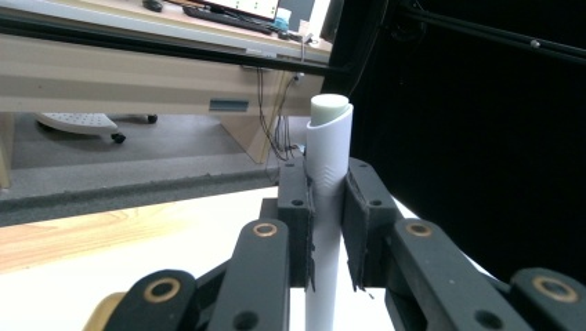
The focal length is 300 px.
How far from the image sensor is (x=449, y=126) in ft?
4.20

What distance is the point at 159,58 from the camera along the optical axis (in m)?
1.23

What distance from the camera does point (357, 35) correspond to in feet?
4.46

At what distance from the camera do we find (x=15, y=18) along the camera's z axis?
28.22 inches

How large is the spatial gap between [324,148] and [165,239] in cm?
36.4

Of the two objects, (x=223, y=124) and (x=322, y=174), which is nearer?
(x=322, y=174)

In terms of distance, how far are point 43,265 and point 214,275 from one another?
14.47 inches

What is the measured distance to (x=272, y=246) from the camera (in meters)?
0.06

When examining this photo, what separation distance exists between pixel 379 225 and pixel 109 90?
4.554ft

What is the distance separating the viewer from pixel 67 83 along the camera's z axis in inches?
43.28

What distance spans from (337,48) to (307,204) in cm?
141.1

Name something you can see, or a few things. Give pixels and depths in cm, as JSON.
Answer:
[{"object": "white stick", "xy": [326, 207], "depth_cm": 9.7}]

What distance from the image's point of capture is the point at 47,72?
1050 millimetres

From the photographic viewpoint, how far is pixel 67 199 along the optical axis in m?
1.19

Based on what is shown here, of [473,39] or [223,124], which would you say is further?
[223,124]

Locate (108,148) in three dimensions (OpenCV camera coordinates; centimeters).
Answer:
(-96.2, -9.1, 155.0)

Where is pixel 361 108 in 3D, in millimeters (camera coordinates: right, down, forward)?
(343, -291, 1518)

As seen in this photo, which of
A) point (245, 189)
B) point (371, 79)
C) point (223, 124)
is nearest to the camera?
point (371, 79)
